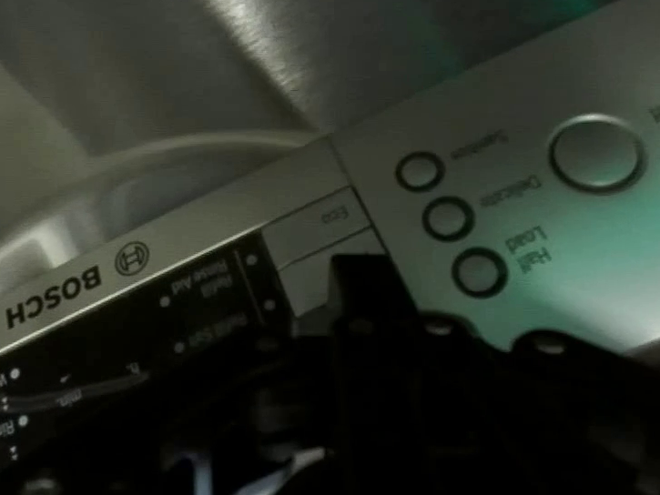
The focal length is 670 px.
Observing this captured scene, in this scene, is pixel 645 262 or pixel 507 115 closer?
pixel 645 262

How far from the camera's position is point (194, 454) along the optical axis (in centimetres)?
10.0

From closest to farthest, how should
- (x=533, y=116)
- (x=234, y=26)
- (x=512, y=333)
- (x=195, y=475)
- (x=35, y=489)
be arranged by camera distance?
(x=35, y=489) < (x=195, y=475) < (x=512, y=333) < (x=533, y=116) < (x=234, y=26)

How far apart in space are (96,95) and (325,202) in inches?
5.17

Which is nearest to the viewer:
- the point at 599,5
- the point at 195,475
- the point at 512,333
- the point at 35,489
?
the point at 35,489

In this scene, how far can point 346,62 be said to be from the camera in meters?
0.240

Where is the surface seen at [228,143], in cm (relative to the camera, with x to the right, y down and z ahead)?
(-3.7, -3.8, 23.7)

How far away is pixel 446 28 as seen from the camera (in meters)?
0.236

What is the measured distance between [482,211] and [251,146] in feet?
0.287

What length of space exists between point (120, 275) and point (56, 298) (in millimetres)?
22

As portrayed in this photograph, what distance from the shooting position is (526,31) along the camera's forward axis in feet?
0.746

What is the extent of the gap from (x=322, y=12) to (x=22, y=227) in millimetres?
142

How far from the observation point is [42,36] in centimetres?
29.9

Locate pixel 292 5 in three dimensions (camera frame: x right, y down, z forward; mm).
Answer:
(-15, -96, 262)

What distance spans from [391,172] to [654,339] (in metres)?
0.076

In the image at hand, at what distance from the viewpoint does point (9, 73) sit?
0.292 meters

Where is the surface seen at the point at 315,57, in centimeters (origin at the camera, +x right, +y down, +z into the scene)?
(-0.6, -7.0, 24.5)

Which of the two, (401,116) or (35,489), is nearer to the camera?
(35,489)

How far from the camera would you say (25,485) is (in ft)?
0.267

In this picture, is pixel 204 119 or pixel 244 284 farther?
pixel 204 119

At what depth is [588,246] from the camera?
17.7cm

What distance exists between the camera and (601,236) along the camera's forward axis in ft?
0.581

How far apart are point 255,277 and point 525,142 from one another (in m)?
0.083
